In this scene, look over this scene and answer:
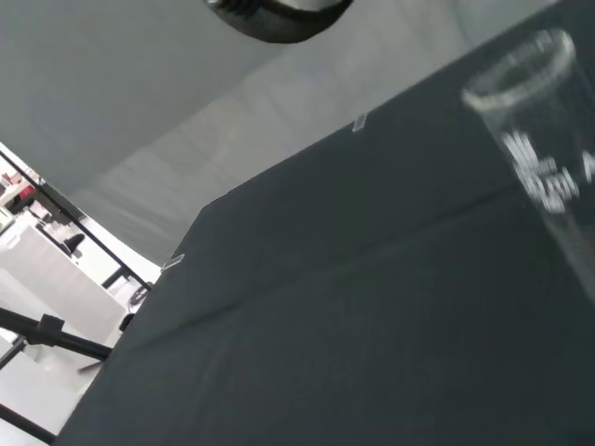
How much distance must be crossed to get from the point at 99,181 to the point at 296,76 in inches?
36.83

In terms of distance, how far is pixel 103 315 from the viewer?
228.5cm

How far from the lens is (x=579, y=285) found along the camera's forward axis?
0.355m

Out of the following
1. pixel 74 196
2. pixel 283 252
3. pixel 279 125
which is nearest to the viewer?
pixel 283 252

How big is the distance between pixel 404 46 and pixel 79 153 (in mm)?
1265

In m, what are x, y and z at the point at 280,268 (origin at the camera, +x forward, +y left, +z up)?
(0.630, 0.022, -0.049)

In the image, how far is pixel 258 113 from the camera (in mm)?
1927

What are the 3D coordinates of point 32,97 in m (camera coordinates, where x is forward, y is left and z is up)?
(2.004, 0.936, 0.444)

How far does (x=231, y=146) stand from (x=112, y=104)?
0.430 metres

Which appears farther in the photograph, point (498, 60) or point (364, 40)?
point (364, 40)

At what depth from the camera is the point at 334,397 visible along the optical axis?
0.418 metres

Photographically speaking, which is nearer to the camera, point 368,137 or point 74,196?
point 368,137

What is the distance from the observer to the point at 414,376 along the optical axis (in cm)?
38.3

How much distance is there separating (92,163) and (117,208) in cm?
22.3

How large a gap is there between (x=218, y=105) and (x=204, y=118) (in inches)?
3.15

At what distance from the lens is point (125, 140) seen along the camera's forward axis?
6.837 feet

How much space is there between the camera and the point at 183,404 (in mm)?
540

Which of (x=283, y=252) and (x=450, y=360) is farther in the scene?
(x=283, y=252)

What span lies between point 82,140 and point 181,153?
374 millimetres

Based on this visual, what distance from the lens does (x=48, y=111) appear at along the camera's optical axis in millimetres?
2039

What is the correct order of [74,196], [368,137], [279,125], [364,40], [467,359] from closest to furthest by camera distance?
[467,359] → [368,137] → [364,40] → [279,125] → [74,196]

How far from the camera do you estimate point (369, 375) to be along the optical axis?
0.411 metres

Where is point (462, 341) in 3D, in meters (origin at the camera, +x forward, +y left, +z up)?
(0.381, -0.108, -0.079)
